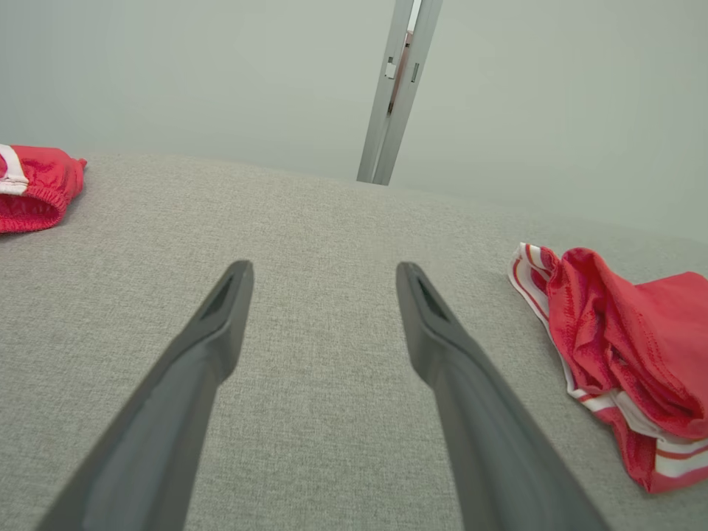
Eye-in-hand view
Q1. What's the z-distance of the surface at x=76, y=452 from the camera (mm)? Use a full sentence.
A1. The surface at x=76, y=452 has a depth from the camera of 163 millimeters.

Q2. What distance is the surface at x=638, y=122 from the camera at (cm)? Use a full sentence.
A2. The surface at x=638, y=122 appears at a camera distance of 80.1 centimeters.

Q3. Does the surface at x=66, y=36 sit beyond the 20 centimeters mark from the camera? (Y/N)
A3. Y

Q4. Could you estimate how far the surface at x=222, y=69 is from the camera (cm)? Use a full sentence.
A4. Measured from the camera, the surface at x=222, y=69 is 66.3 centimeters away.

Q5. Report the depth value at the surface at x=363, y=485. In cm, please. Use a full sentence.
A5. The estimated depth of the surface at x=363, y=485 from the camera is 18.9 centimeters.

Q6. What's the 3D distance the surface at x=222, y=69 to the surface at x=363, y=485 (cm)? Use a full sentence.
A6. As the crow flies, the surface at x=222, y=69 to the surface at x=363, y=485 is 73.8 centimeters.

